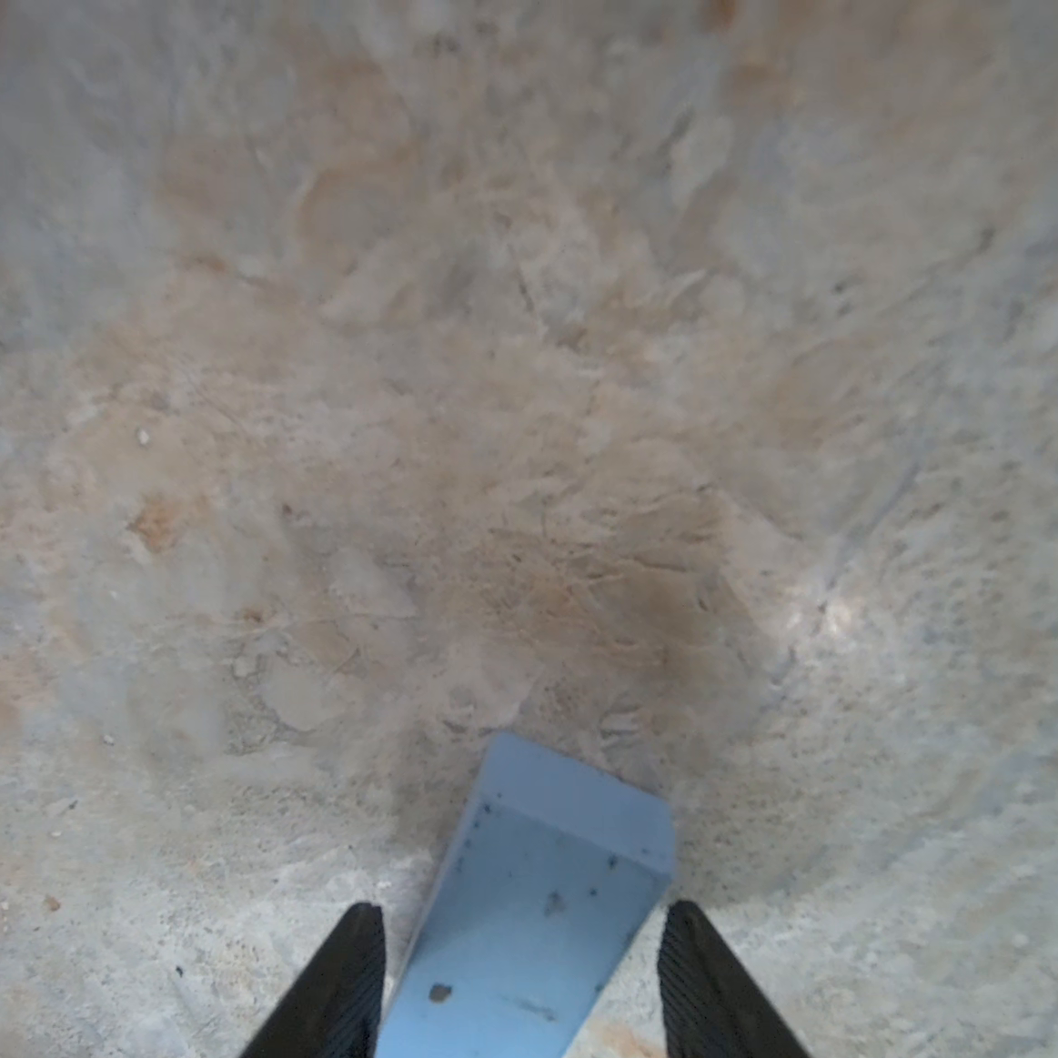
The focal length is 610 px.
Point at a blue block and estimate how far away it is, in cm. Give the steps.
Pixel: (559, 866)
Endpoints: (430, 898), (613, 971)
Size in the image = sqrt((613 - 430)^2 + (971 - 898)^2) = 197 px
Real size ≈ 2.8 cm
Depth = focal length * real size / size in the image = 610 * 2.8 / 197 = 8.7 cm
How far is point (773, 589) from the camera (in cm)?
8.2
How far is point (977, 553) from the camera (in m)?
0.076
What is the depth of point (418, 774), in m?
0.101
